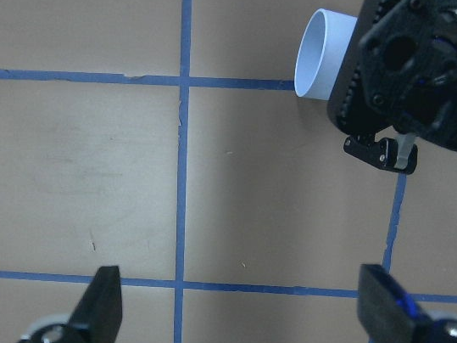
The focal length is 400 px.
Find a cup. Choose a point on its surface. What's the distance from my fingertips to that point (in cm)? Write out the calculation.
Where the fingertips would meet: pixel (238, 273), depth ≈ 15.9 cm
Cup: pixel (328, 31), depth ≈ 32.4 cm
Forward = object depth - fingertip depth = 32.4 - 15.9 = 16.5 cm
Right of the fingertips ≈ 8.5 cm
Down from the fingertips ≈ -15.7 cm
Distance = sqrt(forward^2 + right^2 + down^2) = sqrt(16.5^2 + 8.5^2 + (-15.7)^2) = 24.3 cm
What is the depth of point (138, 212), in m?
0.454
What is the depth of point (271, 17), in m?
0.393
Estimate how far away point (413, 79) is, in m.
0.196
